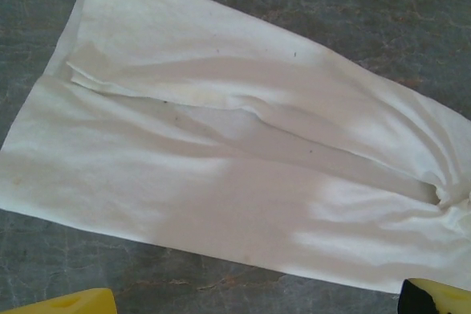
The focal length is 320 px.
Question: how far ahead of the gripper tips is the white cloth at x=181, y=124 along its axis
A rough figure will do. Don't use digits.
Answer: twenty-one centimetres

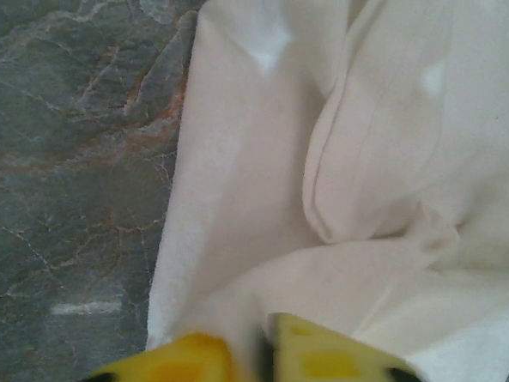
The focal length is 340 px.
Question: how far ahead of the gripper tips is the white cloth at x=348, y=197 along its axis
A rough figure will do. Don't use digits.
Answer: five centimetres

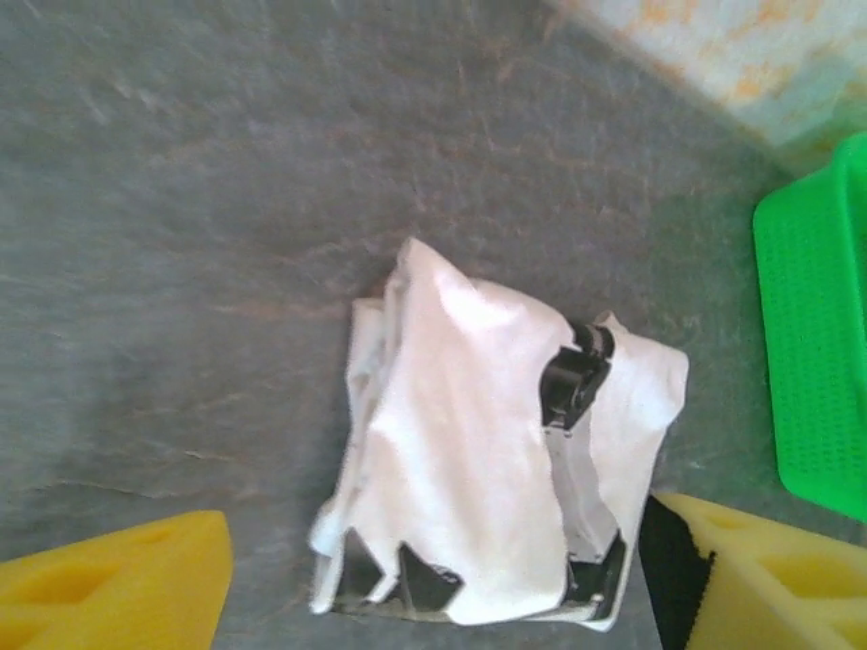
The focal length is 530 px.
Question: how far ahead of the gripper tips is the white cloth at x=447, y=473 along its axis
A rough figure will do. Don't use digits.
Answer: seventeen centimetres

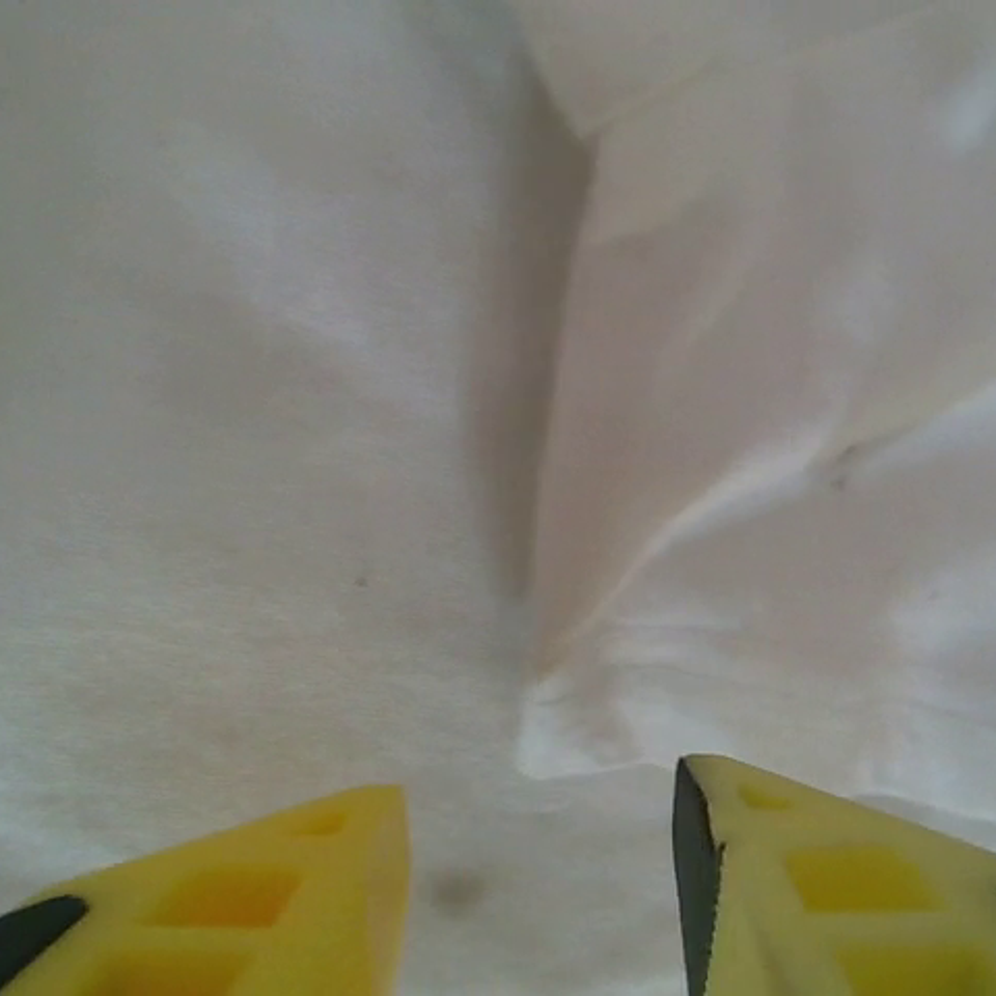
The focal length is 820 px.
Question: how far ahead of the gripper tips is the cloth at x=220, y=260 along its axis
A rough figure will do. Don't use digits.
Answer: two centimetres

